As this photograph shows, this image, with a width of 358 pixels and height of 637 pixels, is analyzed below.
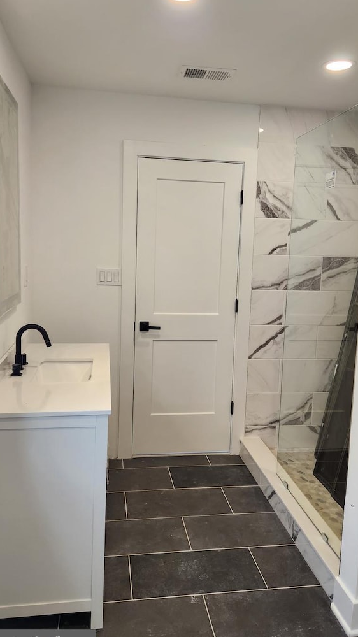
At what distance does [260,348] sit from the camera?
343 cm

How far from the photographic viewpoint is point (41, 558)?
184 cm

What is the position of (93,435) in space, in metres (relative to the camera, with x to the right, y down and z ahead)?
(-0.31, 0.42, 1.82)

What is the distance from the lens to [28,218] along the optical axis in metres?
2.96

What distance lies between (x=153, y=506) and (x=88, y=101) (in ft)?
7.97

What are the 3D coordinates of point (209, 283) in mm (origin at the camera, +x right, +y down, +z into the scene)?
(203, -233, 3308)

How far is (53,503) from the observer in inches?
71.9

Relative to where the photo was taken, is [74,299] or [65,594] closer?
[65,594]

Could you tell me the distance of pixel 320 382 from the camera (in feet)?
9.50

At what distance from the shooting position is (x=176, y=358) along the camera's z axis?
3.35m

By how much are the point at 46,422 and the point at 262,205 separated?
7.03 ft

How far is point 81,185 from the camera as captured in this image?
10.1ft

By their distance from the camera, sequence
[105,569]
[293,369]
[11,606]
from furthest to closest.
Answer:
[293,369] → [105,569] → [11,606]

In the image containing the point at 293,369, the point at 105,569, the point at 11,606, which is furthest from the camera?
the point at 293,369

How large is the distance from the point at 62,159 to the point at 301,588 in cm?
264

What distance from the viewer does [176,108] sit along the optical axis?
311 centimetres

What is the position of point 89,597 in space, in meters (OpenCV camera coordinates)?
(-0.34, 1.05, 1.90)

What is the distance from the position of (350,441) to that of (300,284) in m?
1.18

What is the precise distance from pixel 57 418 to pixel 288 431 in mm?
1713

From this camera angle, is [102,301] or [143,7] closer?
[143,7]

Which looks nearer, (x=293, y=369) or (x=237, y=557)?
(x=237, y=557)

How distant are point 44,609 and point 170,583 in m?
0.56

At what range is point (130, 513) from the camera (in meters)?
2.72
